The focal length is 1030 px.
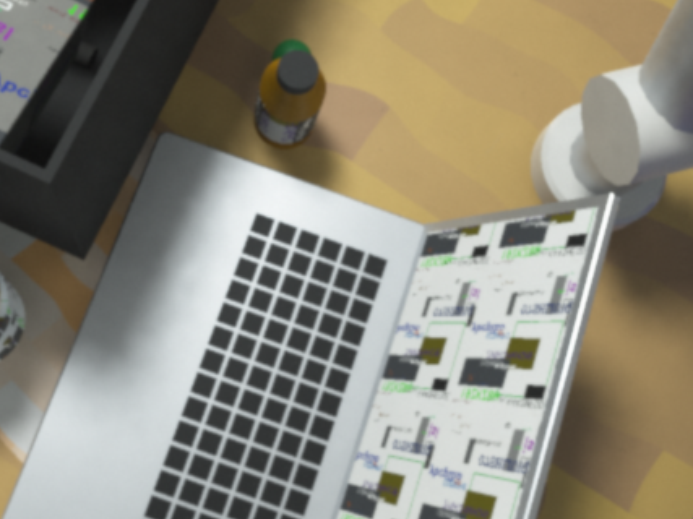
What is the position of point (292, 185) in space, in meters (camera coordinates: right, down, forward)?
(-0.043, -0.059, 0.826)

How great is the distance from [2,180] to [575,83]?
49.9cm

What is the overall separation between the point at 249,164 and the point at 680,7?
34.8 centimetres

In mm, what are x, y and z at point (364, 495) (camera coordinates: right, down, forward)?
(12, 169, 753)

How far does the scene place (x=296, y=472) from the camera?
78.0cm

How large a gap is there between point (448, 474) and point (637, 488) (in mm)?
225

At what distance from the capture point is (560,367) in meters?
0.631

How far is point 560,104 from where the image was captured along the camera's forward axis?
2.922ft

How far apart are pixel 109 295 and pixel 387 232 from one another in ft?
0.734

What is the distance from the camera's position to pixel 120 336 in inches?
30.76

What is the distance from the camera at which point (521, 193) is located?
86.8 centimetres

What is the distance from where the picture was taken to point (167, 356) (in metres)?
0.784

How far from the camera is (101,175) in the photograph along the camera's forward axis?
71.9cm

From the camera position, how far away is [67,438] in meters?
0.760
